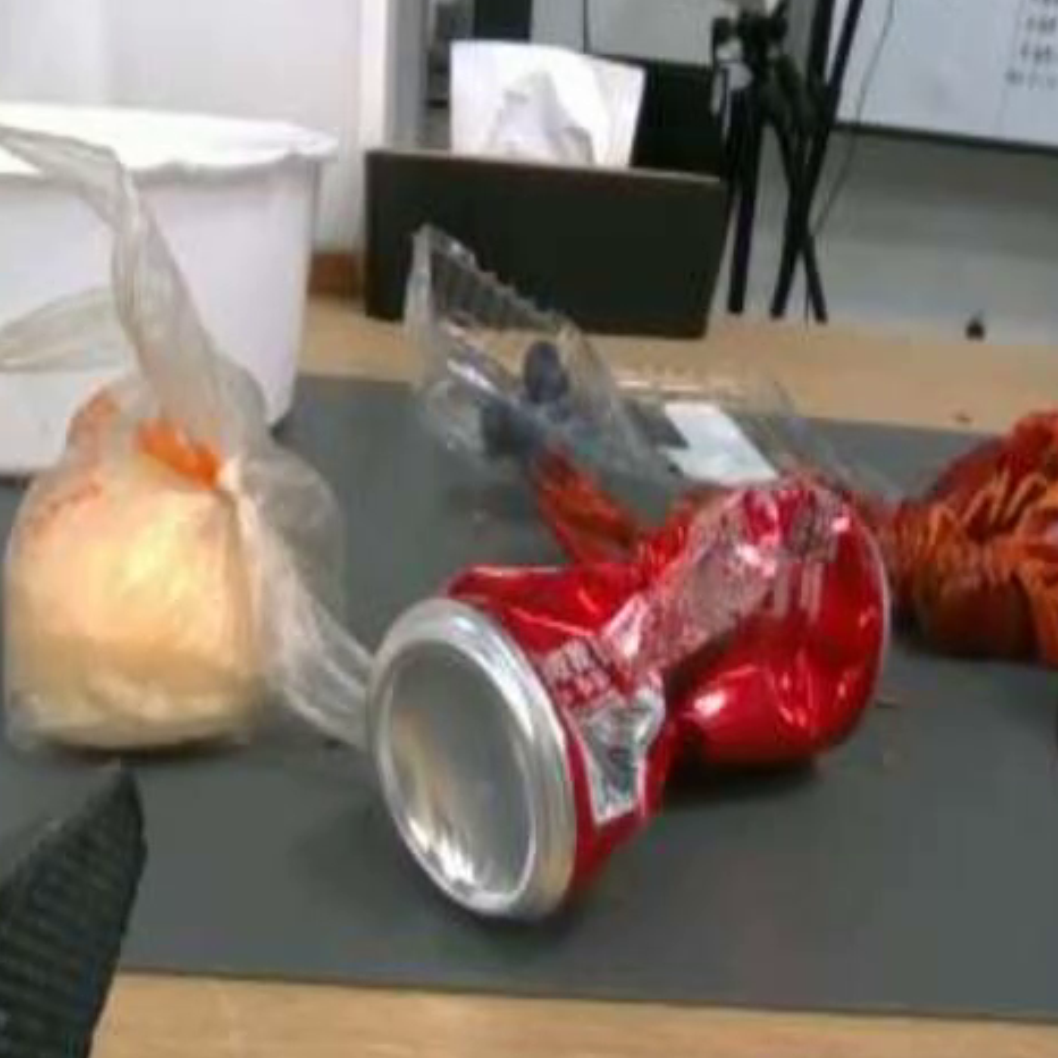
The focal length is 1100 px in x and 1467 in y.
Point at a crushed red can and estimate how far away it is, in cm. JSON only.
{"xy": [543, 695], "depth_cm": 21.5}
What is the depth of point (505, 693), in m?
0.215
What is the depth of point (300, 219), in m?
0.444
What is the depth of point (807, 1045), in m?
0.223
